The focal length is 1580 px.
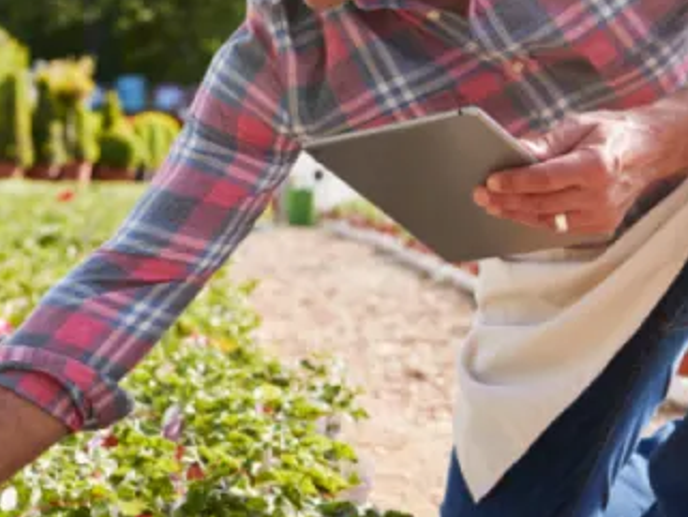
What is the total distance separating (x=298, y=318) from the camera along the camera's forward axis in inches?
280

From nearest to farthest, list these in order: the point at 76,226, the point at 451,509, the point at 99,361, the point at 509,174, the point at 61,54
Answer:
the point at 509,174 → the point at 99,361 → the point at 451,509 → the point at 76,226 → the point at 61,54

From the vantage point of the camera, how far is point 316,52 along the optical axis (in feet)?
7.30

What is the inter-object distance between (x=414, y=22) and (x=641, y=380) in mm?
637

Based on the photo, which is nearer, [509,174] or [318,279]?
[509,174]

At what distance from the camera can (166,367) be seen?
3562 mm

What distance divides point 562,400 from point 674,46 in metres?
0.53

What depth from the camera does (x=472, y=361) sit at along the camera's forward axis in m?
2.54

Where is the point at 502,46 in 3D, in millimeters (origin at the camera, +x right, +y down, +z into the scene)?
(215, -289, 2159)

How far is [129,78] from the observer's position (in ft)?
88.2

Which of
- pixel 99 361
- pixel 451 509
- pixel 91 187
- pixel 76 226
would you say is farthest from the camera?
pixel 91 187

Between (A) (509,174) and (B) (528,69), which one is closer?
(A) (509,174)

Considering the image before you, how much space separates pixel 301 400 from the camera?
129 inches

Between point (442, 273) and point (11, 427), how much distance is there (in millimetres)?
6912

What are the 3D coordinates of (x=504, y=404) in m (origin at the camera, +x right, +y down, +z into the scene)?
(0.24, 0.22, 2.38)

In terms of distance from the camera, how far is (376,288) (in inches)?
341

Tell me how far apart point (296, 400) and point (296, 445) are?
460 millimetres

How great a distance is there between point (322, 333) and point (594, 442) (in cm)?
418

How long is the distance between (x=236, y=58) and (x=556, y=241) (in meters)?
0.52

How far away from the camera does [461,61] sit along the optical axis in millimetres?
2210

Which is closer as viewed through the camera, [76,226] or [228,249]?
[228,249]

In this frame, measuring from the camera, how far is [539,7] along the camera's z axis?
2159 mm

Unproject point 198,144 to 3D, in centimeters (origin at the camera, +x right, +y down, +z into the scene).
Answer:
(-21, -16, 223)
